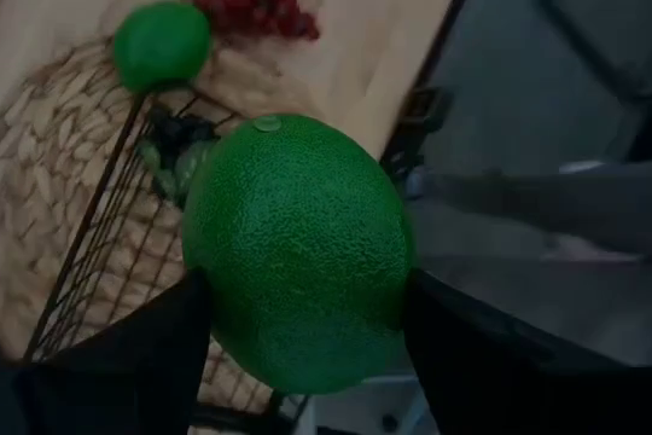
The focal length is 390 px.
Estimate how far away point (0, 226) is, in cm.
34.0
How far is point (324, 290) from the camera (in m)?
0.09
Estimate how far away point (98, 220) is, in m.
0.37
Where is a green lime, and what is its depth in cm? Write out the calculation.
Location: (297, 247)
Edge pixels: (211, 287), (405, 212)
Apparent span = √((405 - 211)² + (287 - 212)²) = 208 px
Actual span ≈ 5.3 cm
Distance from the camera = focal length · actual span / apparent span = 390 · 5.3 / 208 = 9.9 cm
